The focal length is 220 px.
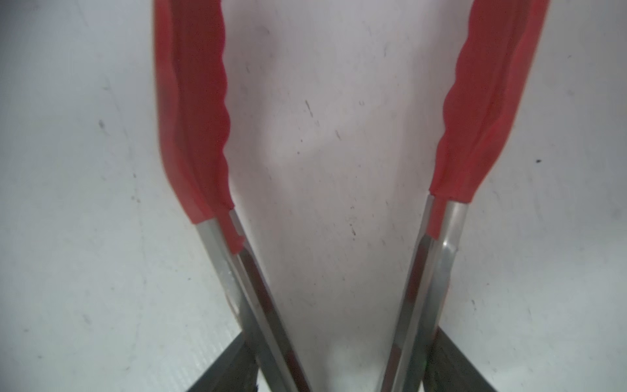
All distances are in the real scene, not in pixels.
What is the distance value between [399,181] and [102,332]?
0.483 ft

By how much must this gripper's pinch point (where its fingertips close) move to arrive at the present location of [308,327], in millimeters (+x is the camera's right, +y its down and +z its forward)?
(-11, 2, 4)

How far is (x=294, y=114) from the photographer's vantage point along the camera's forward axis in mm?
88

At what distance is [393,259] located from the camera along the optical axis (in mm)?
94

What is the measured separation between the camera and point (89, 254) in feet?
0.314

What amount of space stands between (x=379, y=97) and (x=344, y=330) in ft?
0.307

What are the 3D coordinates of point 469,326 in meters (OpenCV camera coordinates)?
(0.065, 0.052, 0.097)

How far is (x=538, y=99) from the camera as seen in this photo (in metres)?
0.085

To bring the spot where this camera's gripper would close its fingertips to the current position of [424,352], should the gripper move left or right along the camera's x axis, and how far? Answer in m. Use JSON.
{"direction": "right", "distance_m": 0.030}

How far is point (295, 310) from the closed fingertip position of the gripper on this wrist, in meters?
0.018

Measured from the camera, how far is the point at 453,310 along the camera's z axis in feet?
0.318

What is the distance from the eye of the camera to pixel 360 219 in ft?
0.302

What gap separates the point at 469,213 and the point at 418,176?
26mm

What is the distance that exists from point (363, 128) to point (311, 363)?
0.099 m

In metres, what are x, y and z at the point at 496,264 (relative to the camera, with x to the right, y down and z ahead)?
(0.074, 0.025, 0.094)

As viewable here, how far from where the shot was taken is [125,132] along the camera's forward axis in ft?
0.297

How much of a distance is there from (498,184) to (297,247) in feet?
0.283

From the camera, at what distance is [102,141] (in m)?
0.091

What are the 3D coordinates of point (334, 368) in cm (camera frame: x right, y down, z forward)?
(0.5, 7.1, 10.0)

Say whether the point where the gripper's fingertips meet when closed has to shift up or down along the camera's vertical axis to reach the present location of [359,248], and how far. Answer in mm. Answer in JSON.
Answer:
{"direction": "up", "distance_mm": 32}

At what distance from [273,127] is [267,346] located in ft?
0.248

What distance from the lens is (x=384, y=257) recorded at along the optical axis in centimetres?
9.4
